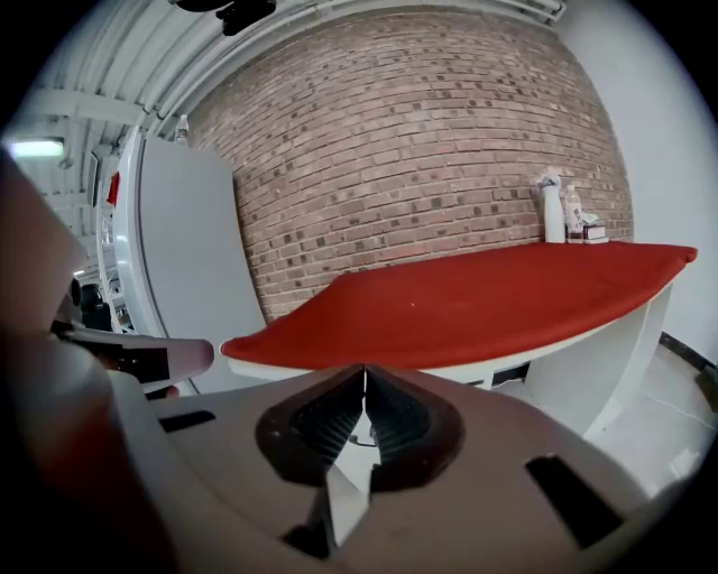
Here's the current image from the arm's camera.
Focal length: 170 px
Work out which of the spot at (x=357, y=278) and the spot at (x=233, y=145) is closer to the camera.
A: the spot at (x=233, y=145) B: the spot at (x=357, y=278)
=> B
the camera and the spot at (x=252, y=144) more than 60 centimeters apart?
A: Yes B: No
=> A
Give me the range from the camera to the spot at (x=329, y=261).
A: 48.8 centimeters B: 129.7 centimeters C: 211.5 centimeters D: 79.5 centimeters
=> D
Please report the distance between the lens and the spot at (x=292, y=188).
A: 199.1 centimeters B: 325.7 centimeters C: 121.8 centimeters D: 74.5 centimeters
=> D
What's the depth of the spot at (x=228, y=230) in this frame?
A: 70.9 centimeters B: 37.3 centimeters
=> A
